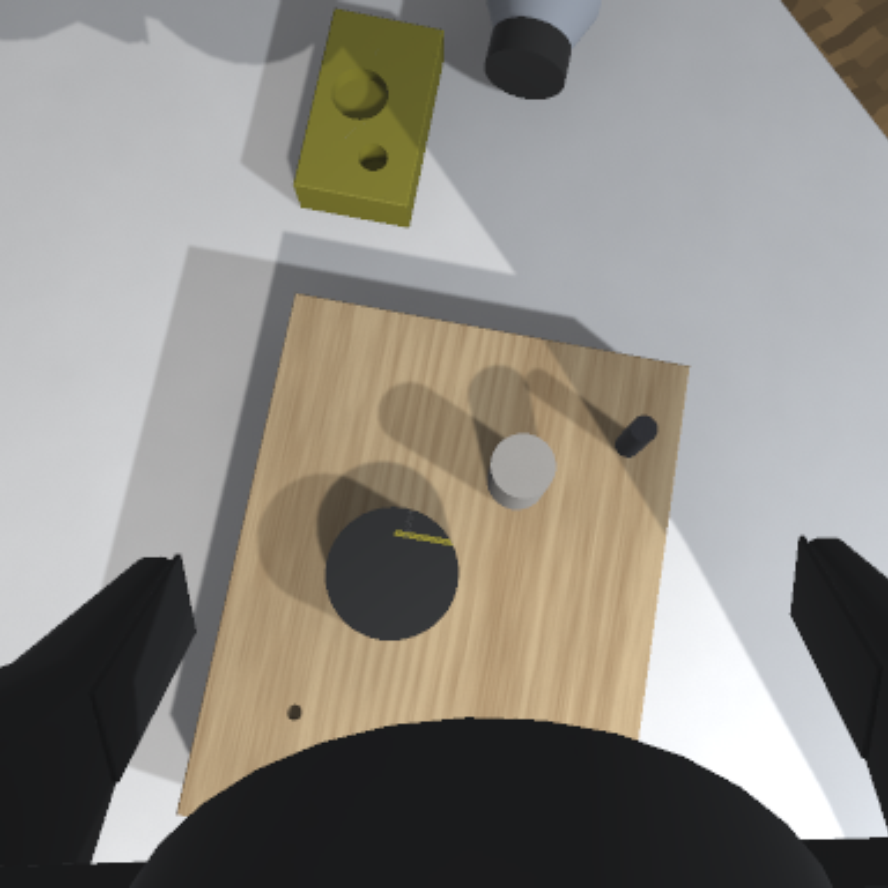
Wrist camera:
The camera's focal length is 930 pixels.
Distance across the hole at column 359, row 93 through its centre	2.0 cm
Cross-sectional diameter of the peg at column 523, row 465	1.9 cm
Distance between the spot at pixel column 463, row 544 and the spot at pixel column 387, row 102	16.3 cm
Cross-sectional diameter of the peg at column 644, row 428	0.8 cm
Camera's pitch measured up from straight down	11 degrees
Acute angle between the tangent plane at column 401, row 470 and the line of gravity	90 degrees
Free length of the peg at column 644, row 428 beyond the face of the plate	2.6 cm
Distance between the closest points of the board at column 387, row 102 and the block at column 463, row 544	4.4 cm
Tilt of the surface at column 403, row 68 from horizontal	0 degrees
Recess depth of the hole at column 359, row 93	0.7 cm
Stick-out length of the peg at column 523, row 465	2.9 cm
